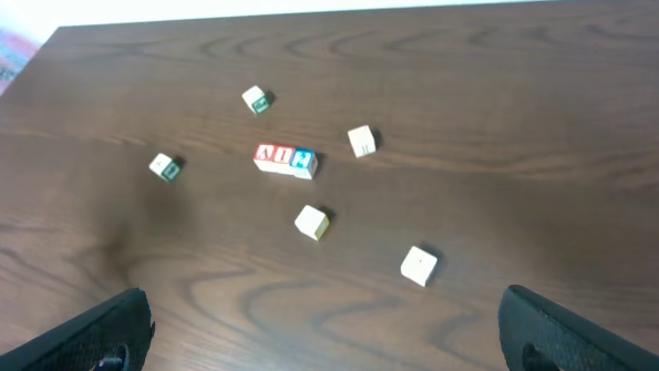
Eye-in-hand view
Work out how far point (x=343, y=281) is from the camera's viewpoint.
approx. 0.449 metres
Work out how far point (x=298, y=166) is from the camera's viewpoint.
approx. 0.511 metres
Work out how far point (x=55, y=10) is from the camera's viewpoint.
approx. 0.908 metres
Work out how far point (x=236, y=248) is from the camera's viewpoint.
approx. 0.503 metres
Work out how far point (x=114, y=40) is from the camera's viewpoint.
approx. 0.843 metres
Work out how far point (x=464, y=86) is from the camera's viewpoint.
approx. 0.555 metres
